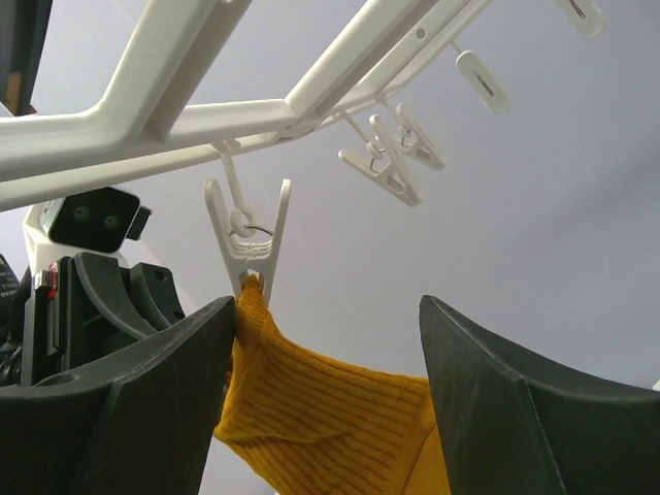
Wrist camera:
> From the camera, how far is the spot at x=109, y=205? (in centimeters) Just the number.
24.2
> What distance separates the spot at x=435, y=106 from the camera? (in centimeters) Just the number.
45.7
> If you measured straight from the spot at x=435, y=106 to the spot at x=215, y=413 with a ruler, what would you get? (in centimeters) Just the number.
42.6
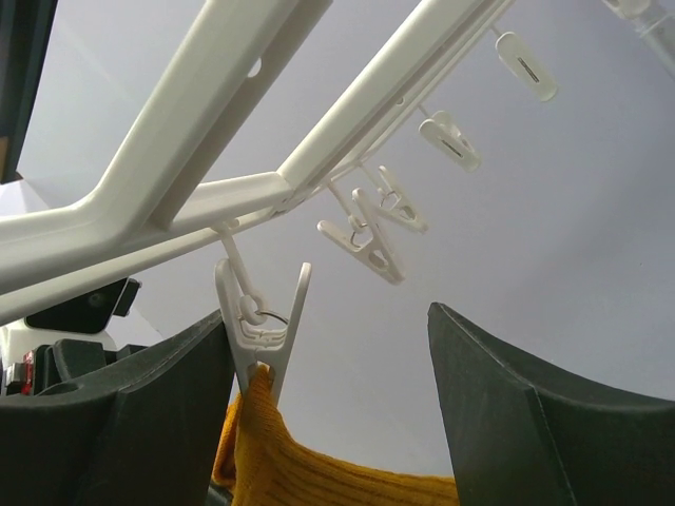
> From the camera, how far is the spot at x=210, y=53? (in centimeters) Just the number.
7.6
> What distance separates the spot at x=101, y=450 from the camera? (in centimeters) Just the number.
6.2
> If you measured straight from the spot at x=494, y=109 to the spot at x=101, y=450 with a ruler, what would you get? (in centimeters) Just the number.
44.5
